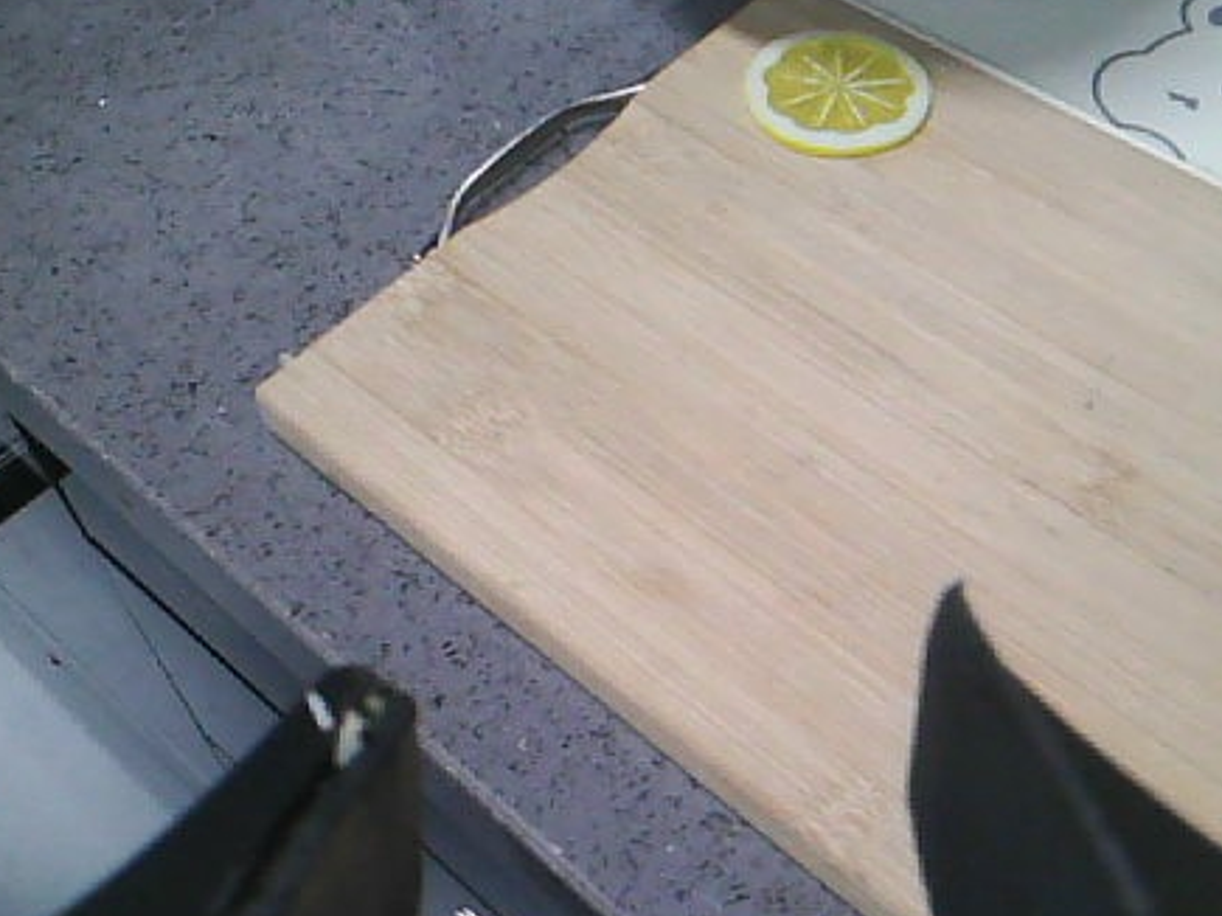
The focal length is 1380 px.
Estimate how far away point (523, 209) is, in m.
0.408
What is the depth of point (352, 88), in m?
0.463
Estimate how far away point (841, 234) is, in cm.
40.3
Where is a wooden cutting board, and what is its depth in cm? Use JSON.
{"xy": [734, 394], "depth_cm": 36.7}
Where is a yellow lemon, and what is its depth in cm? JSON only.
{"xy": [841, 94], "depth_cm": 43.4}
